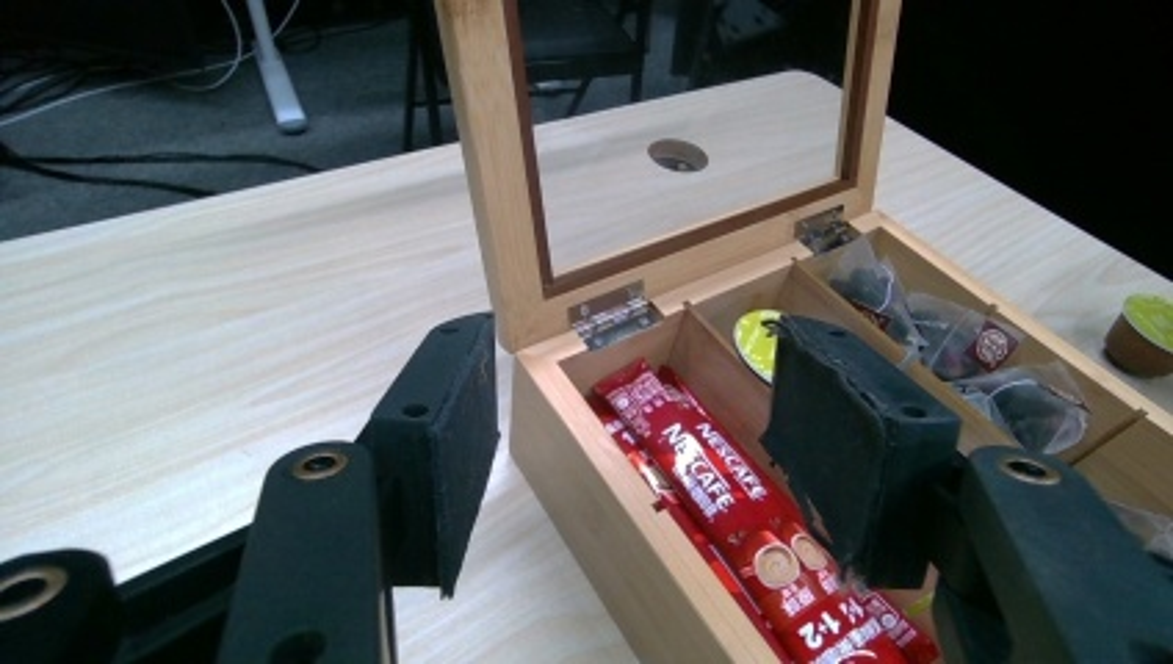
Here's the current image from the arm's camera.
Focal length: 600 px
Q: How wide must the gripper open to fit around the silver hinge near 618,314, in centimeters? Reply in plain English.
A: Side to side, the width of the silver hinge near 618,314 is about 2.0 cm.
Q: Between the silver hinge near 618,314 and the lid near 576,186, how far is it, in centimeters? Reply in plain English.
A: As the crow flies, the lid near 576,186 to the silver hinge near 618,314 is 5.6 cm.
Q: How far is the silver hinge near 618,314 from me, looking through this camera, in centimeters? Reply in plain English.
A: Relative to the camera, the silver hinge near 618,314 sits at a depth of 25.4 cm.
